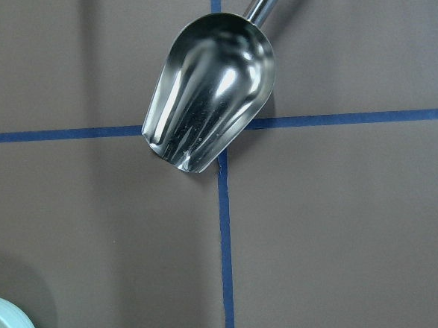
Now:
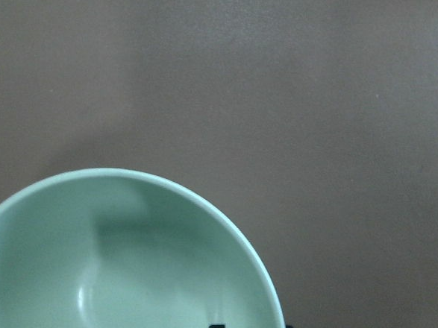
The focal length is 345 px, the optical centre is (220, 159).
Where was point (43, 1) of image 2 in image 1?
out of view
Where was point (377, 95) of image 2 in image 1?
[114, 240]
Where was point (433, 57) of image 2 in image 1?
[142, 221]
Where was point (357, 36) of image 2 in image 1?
[105, 209]
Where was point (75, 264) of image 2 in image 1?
out of view
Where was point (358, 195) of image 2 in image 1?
[104, 292]
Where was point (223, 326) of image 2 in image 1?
out of view
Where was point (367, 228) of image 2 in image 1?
[108, 308]
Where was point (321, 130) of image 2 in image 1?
[86, 257]
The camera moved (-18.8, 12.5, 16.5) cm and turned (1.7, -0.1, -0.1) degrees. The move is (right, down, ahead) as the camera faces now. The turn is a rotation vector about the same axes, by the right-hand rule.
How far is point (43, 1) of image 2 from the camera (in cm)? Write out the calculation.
In image 1: out of view, so can't triangulate
Estimated depth: about 19.4 cm
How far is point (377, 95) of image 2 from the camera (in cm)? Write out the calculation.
In image 1: (114, 240)
Lens distortion: small
Without the rotation = (114, 240) rotated by (-1.7, 0.1, 0.1) degrees = (114, 251)
Disparity in x = 114 - 377 = -263 px
Pixels from centre = 114 - 220 = -106 px
Depth = (focal length * move right - pixels from centre * move ahead) / disparity = (345 * (-18.8) - (-106) * 16.5) / (-263) = (-6486 - (-1749)) / (-263) = -4737 / (-263) = 18.0 cm
